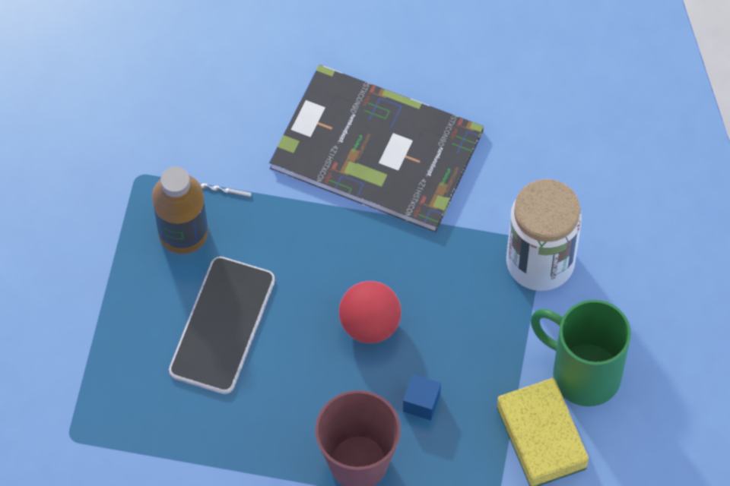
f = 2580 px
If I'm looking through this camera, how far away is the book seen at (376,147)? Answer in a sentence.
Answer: Relative to the camera, the book seen at (376,147) sits at a depth of 287 cm.
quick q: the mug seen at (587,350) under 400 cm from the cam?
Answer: yes
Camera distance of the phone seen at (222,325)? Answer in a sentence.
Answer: The camera sees the phone seen at (222,325) at a depth of 278 cm.
